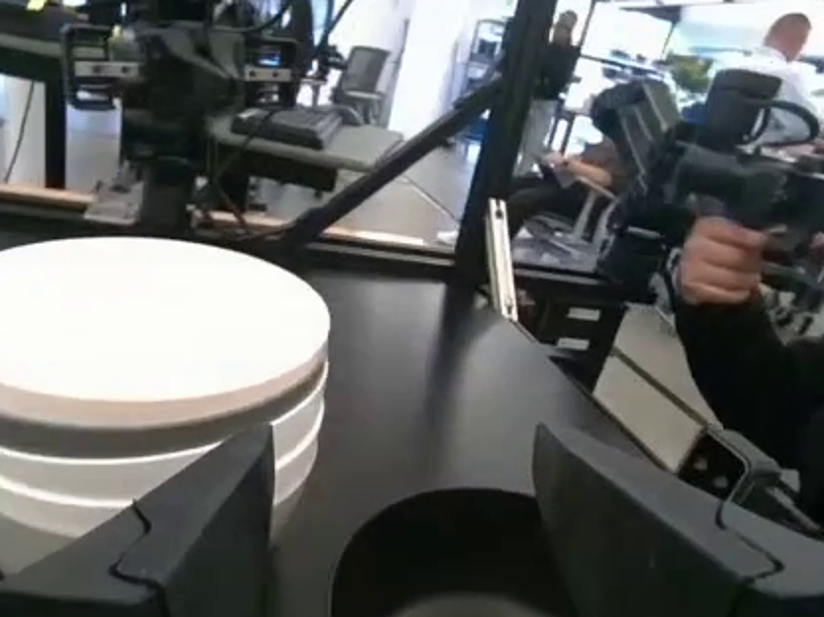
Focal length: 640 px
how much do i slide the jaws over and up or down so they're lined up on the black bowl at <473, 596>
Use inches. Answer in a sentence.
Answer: Jog 1.9 inches to the right and 6.1 inches down.
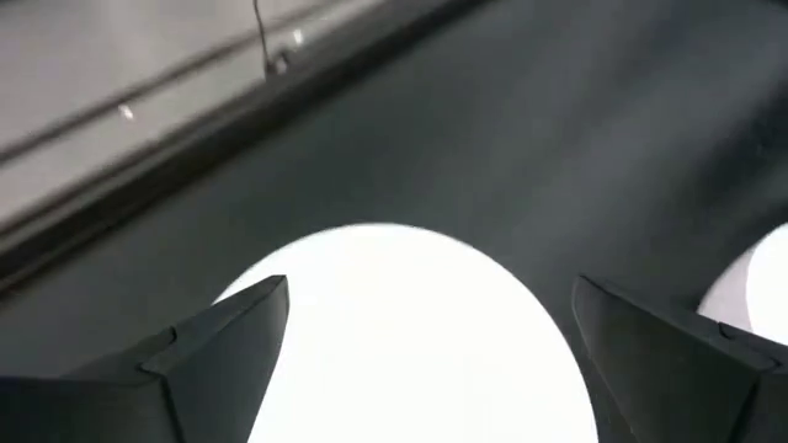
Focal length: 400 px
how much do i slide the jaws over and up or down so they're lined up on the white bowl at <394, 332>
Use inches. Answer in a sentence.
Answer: Jog 0.5 inches to the left and 2.3 inches down.
